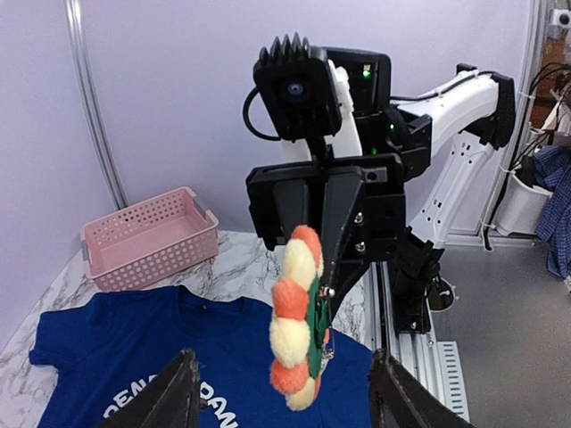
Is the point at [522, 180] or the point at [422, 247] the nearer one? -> the point at [422, 247]
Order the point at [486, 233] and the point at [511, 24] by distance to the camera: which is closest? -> the point at [511, 24]
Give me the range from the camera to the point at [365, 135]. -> approximately 26.8cm
